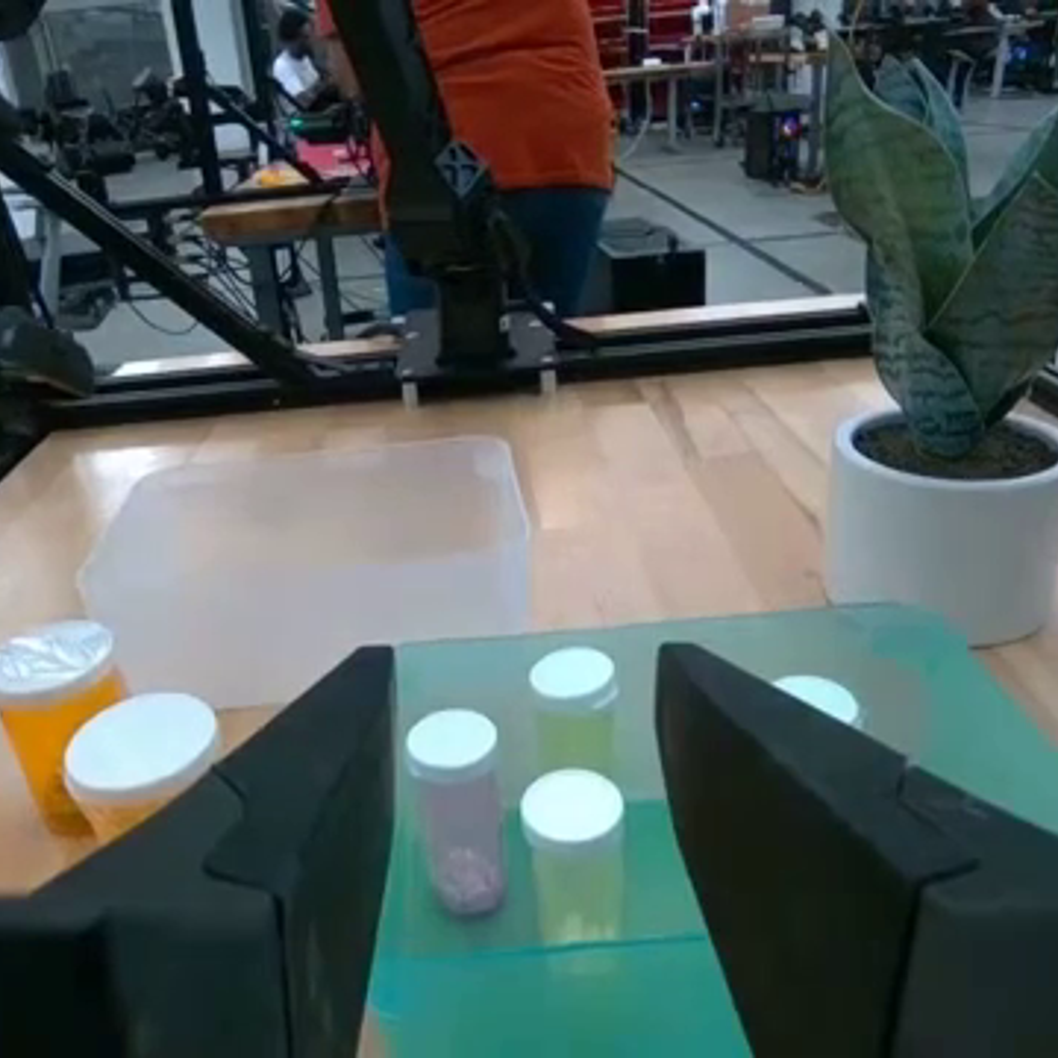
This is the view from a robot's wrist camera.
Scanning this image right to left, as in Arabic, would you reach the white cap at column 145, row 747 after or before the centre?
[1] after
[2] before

1

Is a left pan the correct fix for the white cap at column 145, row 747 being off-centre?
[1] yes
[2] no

1

